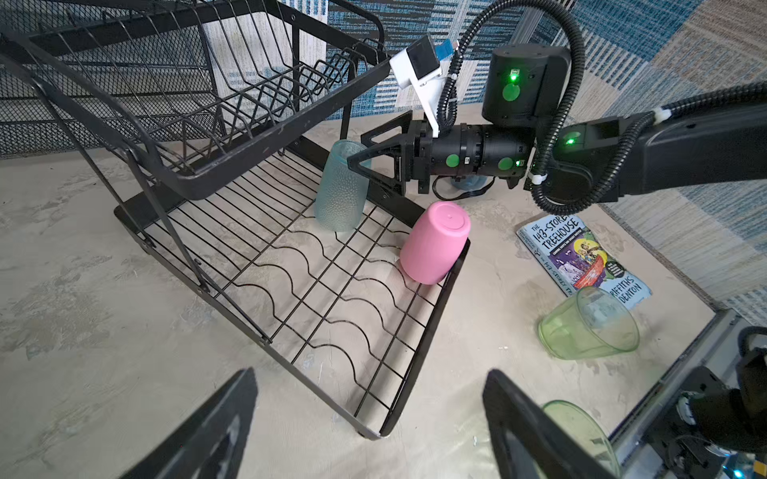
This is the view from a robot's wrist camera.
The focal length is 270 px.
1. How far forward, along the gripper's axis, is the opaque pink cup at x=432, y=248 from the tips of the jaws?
about 0.243 meters
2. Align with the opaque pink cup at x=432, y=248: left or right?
right
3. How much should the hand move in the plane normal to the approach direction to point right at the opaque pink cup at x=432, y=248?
right 0.081 meters, down 0.088 meters
